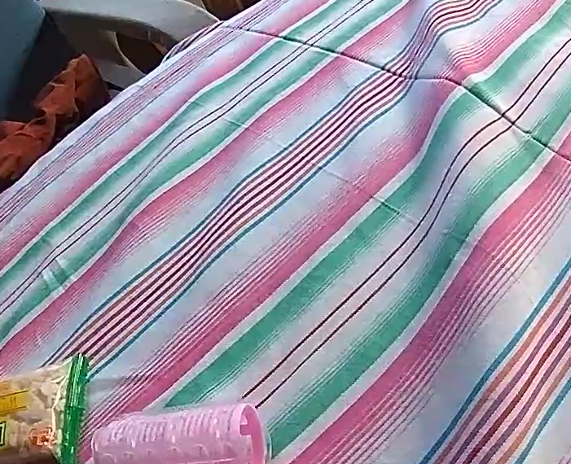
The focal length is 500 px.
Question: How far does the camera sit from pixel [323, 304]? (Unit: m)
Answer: 0.233

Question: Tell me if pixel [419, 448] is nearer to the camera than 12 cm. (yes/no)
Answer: No.

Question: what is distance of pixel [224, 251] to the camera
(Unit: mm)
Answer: 270

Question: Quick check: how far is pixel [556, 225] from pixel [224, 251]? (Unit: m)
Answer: 0.176

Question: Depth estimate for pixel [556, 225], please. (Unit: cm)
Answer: 22.4

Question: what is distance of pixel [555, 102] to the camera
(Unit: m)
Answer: 0.277

